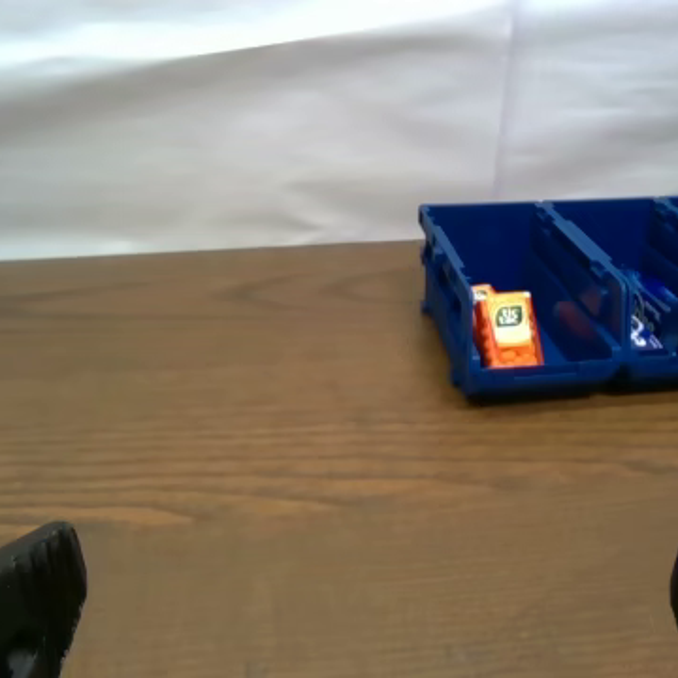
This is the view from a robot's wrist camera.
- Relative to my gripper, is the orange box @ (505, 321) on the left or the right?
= right
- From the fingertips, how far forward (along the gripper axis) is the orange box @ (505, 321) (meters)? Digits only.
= 0.298
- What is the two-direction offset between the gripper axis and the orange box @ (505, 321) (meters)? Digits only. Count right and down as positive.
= [0.072, 0.093]
